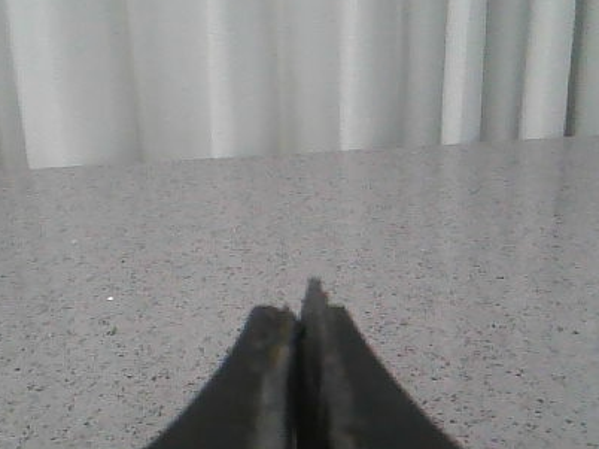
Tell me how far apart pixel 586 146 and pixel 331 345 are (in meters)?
0.702

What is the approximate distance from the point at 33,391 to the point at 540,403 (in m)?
0.260

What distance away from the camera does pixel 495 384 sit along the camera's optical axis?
384 millimetres

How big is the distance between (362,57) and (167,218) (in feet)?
0.857

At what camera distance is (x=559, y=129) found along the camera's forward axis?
2.559ft

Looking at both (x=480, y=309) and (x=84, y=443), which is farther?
(x=480, y=309)

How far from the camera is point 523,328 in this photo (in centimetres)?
43.1

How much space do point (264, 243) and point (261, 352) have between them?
1.473 ft

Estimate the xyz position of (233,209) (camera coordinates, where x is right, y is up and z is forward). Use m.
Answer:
(-0.056, 0.013, 0.614)

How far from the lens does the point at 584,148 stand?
2.404 feet

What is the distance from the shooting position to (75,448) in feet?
1.149

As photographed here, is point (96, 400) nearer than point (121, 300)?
Yes

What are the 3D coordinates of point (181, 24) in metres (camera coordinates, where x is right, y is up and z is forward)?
(-0.114, 0.193, 0.698)

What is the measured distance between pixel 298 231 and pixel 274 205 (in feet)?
0.201

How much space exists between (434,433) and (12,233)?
556mm

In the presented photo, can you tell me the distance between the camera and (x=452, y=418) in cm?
36.0

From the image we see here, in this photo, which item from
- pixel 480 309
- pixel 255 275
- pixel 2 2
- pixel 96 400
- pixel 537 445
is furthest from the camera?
pixel 2 2

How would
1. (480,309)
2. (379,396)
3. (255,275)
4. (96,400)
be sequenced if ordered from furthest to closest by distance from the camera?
(255,275)
(480,309)
(96,400)
(379,396)

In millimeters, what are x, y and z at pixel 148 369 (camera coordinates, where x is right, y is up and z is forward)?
(-83, -79, 406)

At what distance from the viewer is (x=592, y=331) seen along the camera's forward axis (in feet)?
1.395

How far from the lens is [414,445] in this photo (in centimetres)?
7.9

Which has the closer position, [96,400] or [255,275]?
[96,400]

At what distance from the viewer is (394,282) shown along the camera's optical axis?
487 millimetres
